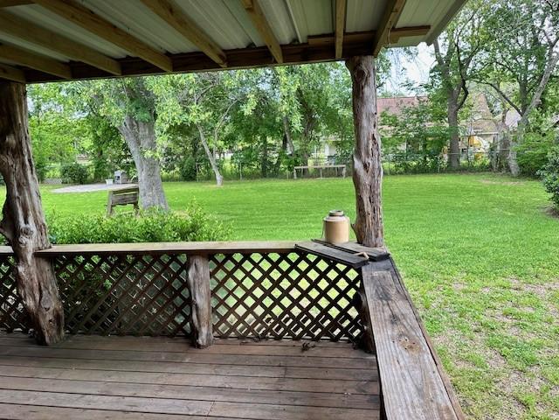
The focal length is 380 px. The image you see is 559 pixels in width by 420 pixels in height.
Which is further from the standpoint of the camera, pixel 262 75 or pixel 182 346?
pixel 262 75

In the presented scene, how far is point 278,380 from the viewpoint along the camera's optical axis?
7.17 feet

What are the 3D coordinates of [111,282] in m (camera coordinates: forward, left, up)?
(2.78, 1.23, -0.53)

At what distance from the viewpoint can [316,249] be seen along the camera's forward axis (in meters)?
2.23

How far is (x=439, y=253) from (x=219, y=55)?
402cm

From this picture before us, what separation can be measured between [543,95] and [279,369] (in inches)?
615

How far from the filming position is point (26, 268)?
2.59 metres

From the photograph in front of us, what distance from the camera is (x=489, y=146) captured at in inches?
563

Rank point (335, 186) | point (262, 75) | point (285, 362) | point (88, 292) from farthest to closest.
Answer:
point (335, 186), point (262, 75), point (88, 292), point (285, 362)

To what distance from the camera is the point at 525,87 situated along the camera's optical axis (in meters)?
13.4

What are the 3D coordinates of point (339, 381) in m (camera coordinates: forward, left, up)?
(2.15, -0.34, -0.97)

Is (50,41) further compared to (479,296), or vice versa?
(479,296)

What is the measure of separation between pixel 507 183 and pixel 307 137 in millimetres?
7819

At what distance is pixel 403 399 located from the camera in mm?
936

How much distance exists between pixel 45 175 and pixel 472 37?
1909 cm

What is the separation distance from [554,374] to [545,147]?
9208 mm

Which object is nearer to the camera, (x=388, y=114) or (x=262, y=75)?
(x=262, y=75)

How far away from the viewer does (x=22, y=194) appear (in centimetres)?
251

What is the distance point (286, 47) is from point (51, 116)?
784 centimetres

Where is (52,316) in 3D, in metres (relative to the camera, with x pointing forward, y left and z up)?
(2.69, 1.61, -0.75)

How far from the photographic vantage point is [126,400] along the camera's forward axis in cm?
205

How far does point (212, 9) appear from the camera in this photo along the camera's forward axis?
65.8 inches

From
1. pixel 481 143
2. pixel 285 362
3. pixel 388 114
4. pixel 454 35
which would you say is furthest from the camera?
pixel 481 143
